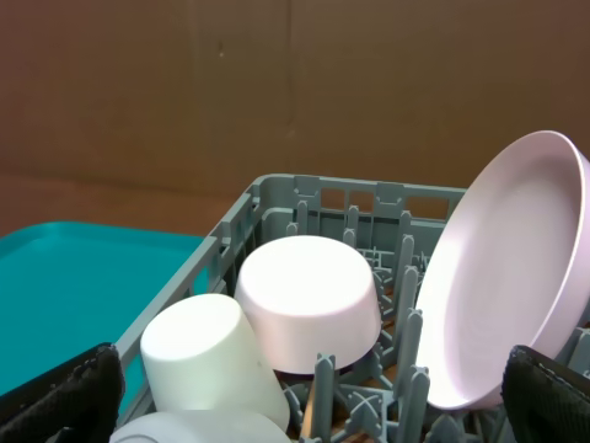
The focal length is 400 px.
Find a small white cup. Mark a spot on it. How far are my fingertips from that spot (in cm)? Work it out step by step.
Where the fingertips would meet: pixel (310, 366), depth ≈ 9.5 cm
Small white cup: pixel (209, 373), depth ≈ 20.2 cm
Ahead = object depth - fingertip depth = 20.2 - 9.5 = 10.7 cm
Right of the fingertips ≈ -5.1 cm
Down from the fingertips ≈ 4.3 cm
Distance = √(ahead² + right² + down²) = √(10.7² + (-5.1)² + 4.3²) = 12.6 cm
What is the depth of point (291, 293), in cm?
27.2
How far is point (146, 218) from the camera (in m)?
0.596
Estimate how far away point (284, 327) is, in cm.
25.8
